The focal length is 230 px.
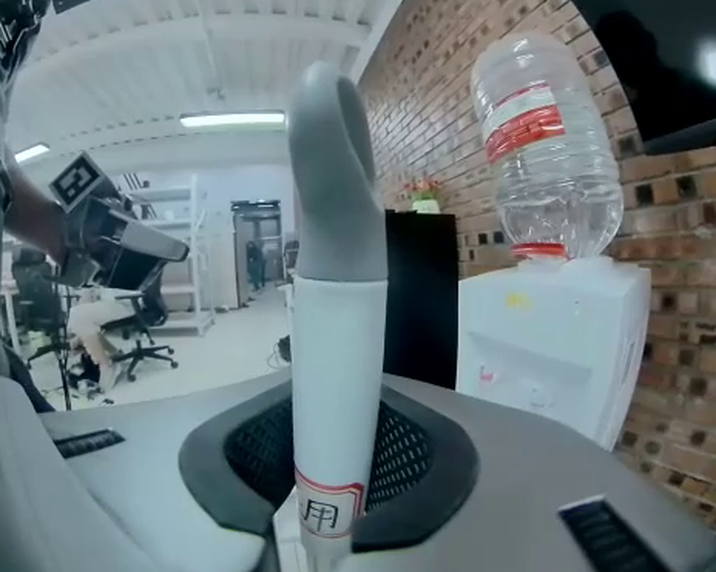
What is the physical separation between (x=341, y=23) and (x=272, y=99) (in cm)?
147.2

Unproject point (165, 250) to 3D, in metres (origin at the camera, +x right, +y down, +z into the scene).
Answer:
(-0.217, -0.032, 0.212)

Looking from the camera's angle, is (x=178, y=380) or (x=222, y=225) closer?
(x=178, y=380)

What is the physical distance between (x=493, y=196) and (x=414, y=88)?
838 mm

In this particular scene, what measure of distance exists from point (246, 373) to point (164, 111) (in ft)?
11.55

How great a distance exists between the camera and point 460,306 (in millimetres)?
499

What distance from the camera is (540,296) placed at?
0.32 metres

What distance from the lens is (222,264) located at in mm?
3971

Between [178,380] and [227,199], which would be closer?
[178,380]

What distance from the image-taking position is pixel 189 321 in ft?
9.13

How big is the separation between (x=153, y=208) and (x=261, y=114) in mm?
2327

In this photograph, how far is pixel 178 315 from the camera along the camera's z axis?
3309 mm

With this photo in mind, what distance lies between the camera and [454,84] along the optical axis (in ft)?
2.57

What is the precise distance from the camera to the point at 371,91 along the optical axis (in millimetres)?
1493

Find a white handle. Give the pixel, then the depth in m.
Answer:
(338, 315), 0.064 m

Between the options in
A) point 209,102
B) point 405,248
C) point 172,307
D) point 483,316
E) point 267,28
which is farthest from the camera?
point 172,307

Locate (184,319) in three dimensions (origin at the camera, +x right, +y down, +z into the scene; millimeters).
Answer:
(-2479, 589, 2892)

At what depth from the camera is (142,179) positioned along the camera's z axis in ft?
10.22
